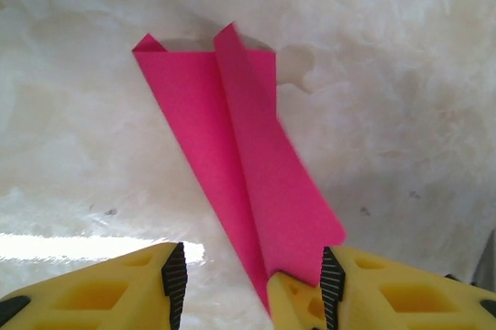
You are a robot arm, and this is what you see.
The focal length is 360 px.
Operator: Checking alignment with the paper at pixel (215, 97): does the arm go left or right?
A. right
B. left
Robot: B. left
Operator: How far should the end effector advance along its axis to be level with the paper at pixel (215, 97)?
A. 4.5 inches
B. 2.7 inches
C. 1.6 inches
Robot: A. 4.5 inches
